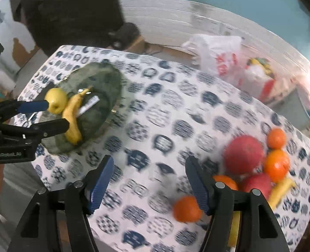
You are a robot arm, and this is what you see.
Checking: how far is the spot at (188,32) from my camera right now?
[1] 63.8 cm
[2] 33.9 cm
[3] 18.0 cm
[1] 63.8 cm
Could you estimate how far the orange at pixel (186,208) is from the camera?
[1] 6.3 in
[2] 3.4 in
[1] 6.3 in
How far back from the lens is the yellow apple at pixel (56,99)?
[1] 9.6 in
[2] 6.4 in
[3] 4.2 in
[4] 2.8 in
[1] 9.6 in
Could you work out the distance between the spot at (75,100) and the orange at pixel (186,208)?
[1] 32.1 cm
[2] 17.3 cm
[1] 32.1 cm
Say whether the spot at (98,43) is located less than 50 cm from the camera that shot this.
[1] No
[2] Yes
[1] No
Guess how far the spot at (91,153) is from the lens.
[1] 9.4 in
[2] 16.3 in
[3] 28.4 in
[1] 9.4 in
